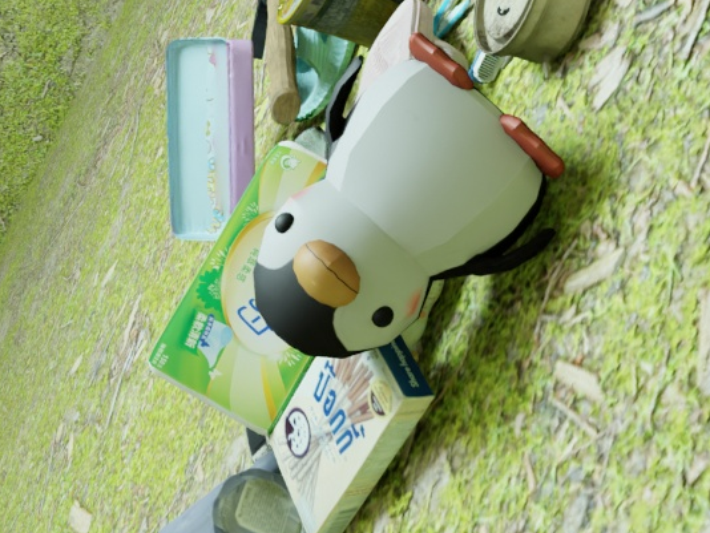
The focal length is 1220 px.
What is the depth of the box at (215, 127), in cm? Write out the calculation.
Edges: (210, 38), (210, 241)
True size ≈ 20.9 cm
Size in the image = 241 - 38 = 203 px
Distance from the camera = focal length * true size / size in the image = 1220 * 20.9 / 203 = 125.6 cm
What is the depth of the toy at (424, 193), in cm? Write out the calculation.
Edges: (519, 119), (301, 354)
True size ≈ 19.4 cm
Size in the image = sqrt((519 - 301)^2 + (354 - 119)^2) = 321 px
Distance from the camera = focal length * true size / size in the image = 1220 * 19.4 / 321 = 73.7 cm
